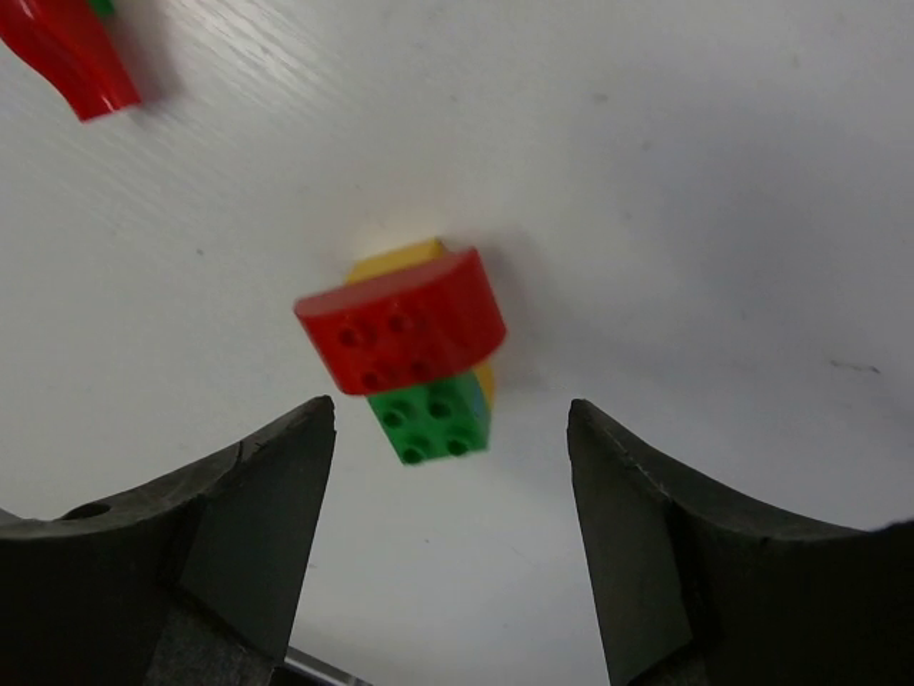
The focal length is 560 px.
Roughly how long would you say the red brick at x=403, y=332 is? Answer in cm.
5.6 cm
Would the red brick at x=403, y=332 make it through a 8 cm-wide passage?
yep
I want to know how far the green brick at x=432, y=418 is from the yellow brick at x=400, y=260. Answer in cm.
5.3 cm
